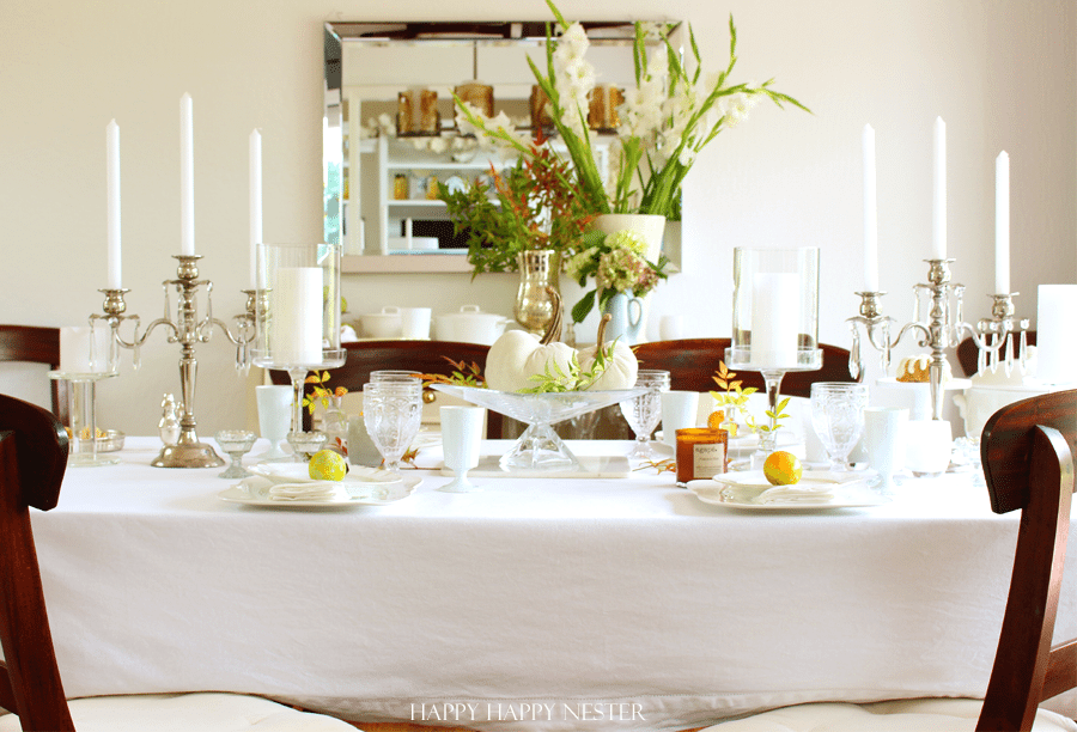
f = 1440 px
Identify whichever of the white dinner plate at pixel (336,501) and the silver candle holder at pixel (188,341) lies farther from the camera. The silver candle holder
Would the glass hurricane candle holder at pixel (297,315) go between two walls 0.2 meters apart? Yes
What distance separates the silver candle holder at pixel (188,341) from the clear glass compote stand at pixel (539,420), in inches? About 23.9 inches
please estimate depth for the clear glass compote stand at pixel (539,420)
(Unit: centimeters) About 229.8 centimeters
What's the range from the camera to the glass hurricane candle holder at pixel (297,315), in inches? About 89.5 inches
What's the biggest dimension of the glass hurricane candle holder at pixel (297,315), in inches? About 11.7 inches
